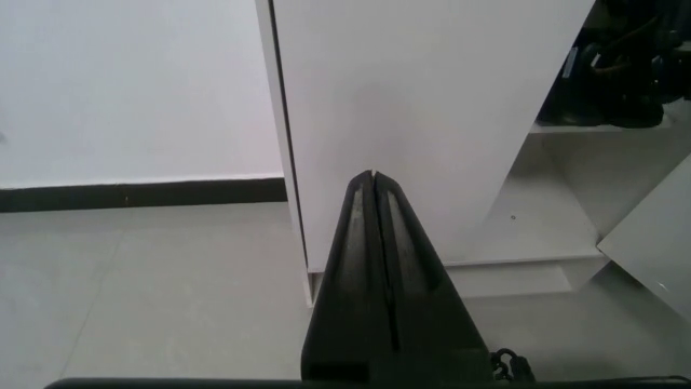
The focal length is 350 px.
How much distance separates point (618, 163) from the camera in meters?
0.452

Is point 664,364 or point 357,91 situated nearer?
point 357,91

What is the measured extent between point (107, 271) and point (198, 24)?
16.71 inches

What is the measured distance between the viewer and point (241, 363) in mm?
491

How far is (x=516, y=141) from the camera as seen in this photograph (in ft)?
0.958

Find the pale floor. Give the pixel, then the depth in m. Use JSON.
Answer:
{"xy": [129, 292], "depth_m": 0.557}

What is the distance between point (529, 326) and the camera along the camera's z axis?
52.5cm

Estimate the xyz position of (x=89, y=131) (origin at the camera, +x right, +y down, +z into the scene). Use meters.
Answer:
(-0.395, -0.103, 0.540)

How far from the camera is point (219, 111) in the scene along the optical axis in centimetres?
52.5

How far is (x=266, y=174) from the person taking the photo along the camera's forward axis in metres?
0.616

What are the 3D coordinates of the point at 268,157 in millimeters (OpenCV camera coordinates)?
(-127, -69, 593)

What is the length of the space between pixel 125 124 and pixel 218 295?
11.81 inches

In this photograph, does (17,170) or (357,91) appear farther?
(17,170)

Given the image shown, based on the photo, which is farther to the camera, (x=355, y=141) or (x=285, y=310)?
(x=285, y=310)

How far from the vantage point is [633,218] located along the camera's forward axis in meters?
0.429

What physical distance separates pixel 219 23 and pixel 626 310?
2.374ft

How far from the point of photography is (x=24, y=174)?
595 mm

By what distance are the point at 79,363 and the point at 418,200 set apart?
52.9 cm
